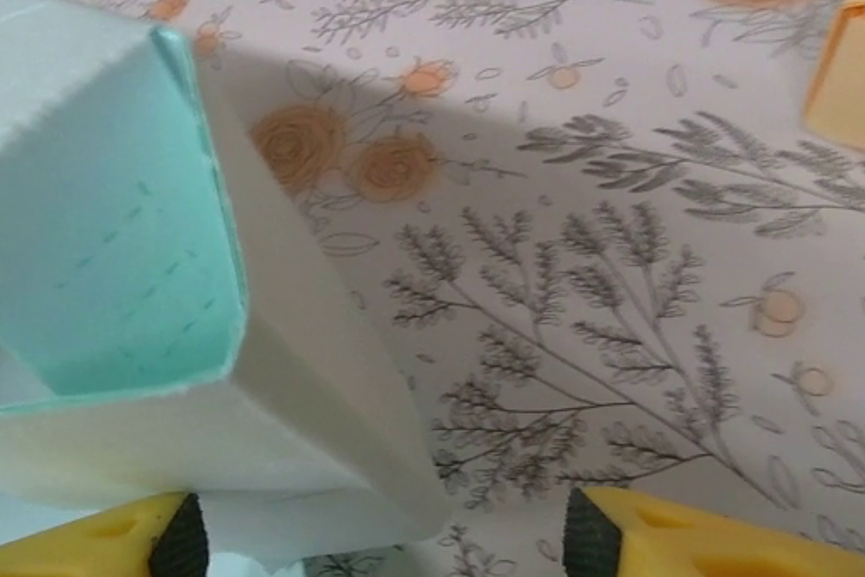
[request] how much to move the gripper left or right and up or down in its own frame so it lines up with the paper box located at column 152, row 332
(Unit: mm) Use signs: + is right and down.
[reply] -32, -25
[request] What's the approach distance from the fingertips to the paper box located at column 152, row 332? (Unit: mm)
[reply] 10
